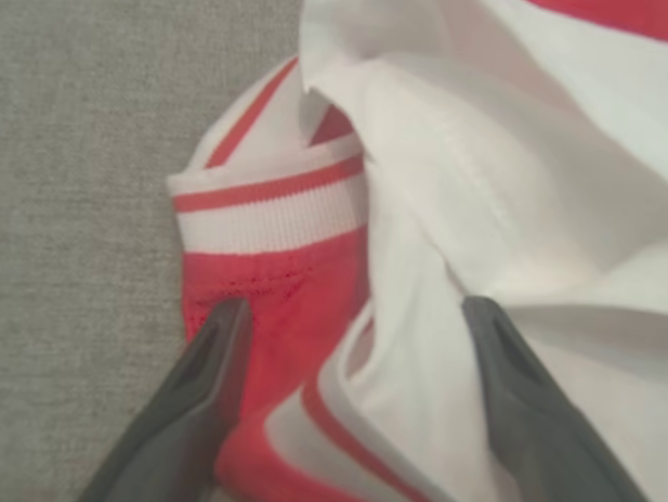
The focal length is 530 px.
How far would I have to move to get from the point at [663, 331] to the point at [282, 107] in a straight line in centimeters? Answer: 8.7 centimetres.
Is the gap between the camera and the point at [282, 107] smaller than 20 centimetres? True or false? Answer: True.
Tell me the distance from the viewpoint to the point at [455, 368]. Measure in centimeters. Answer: 8.6 centimetres.
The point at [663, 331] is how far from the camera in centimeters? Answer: 9.2 centimetres.
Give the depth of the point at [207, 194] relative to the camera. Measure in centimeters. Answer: 10.7 centimetres.
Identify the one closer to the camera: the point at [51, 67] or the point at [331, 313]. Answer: The point at [331, 313].
